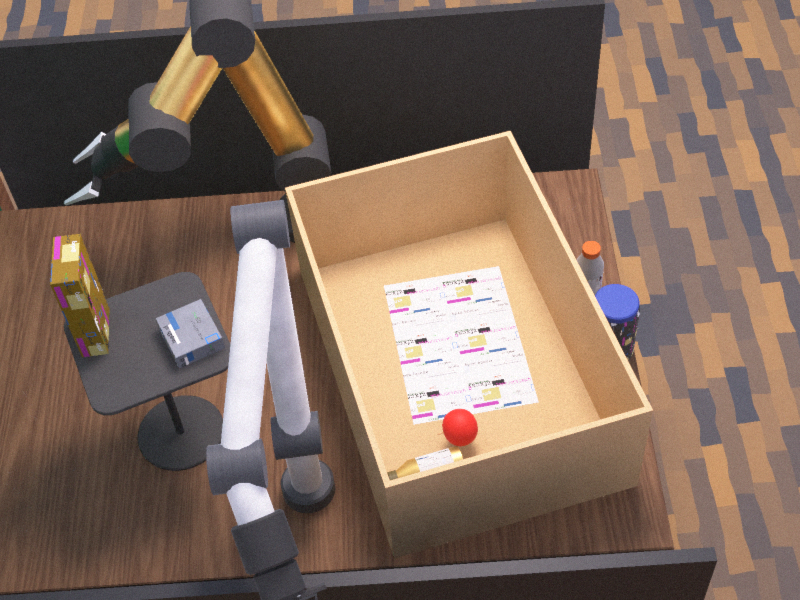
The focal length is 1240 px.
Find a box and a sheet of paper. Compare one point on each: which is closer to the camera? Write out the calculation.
Box: pixel (80, 295), depth: about 171.5 cm
Sheet of paper: pixel (458, 345), depth: about 212.8 cm
Depths: 171.5 < 212.8
Closer: box
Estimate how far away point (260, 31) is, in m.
2.225
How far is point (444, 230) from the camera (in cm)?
227.1
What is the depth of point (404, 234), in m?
2.247
